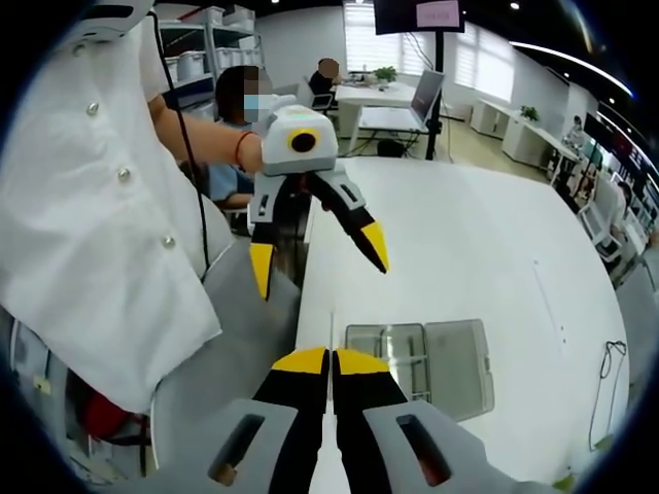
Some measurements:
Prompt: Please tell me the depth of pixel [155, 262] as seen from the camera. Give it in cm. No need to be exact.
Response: Roughly 16 cm.

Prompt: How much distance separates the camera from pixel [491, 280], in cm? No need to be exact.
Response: Roughly 37 cm.

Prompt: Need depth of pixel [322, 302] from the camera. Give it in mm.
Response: Roughly 376 mm.

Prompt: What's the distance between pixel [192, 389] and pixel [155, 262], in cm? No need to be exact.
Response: Roughly 16 cm.

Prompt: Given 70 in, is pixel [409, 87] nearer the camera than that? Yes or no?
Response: No.

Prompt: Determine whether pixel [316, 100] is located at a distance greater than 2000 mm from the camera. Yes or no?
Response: Yes.

